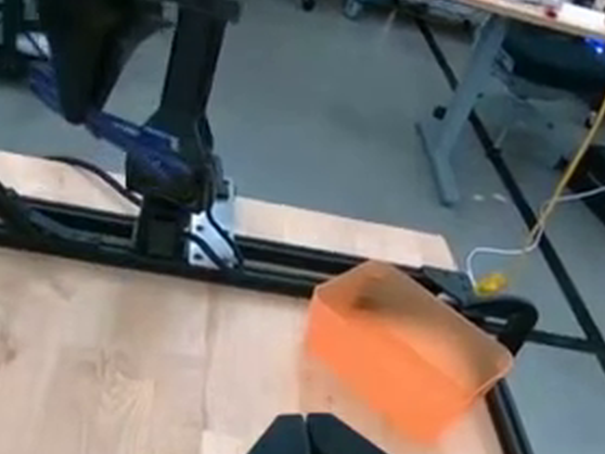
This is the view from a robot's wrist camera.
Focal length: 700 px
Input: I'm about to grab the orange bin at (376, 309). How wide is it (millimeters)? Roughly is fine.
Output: 185
